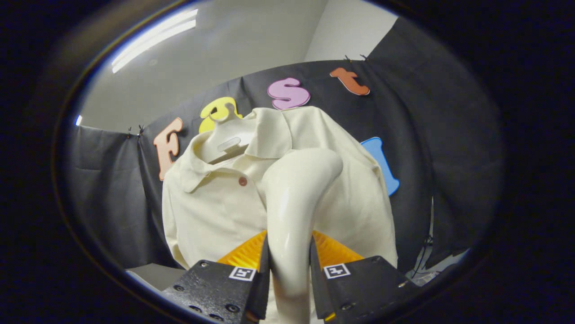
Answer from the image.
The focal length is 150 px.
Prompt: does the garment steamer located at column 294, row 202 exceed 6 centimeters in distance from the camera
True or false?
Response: true

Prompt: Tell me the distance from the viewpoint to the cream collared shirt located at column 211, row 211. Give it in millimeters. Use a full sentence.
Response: From the lens, the cream collared shirt located at column 211, row 211 is about 206 millimeters away.

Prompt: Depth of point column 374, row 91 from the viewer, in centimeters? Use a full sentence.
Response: From the lens, point column 374, row 91 is about 62.9 centimeters away.

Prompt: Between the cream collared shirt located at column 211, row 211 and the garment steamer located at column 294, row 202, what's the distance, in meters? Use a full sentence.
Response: Measured in 3D, the distance from the cream collared shirt located at column 211, row 211 to the garment steamer located at column 294, row 202 is 0.169 meters.

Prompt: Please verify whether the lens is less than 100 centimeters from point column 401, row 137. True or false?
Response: true

